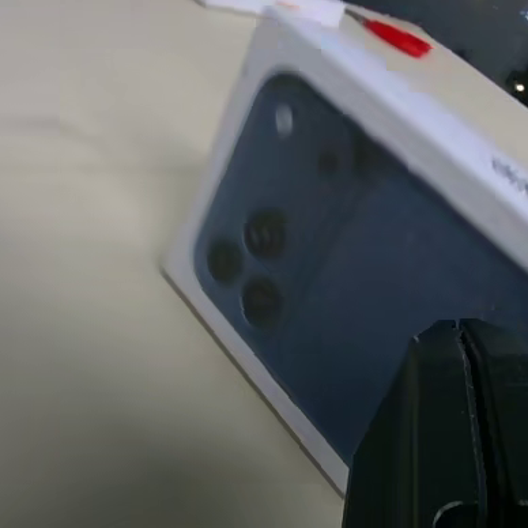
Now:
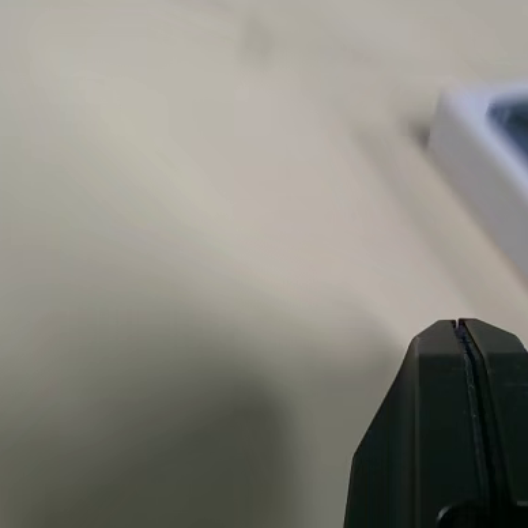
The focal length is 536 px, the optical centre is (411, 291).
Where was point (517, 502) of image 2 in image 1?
on the gripper
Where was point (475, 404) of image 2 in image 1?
on the gripper
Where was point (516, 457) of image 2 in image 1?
on the gripper
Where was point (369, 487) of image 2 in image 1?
on the gripper
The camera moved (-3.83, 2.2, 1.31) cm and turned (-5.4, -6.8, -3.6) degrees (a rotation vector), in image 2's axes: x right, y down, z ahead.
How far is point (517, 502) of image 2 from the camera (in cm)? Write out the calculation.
Same point in image 1: it moves with the camera, so can't triangulate
Depth by eye ≈ 5.7 cm
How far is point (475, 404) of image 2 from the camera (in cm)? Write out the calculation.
Same point in image 1: it moves with the camera, so can't triangulate
Depth by eye ≈ 6.8 cm
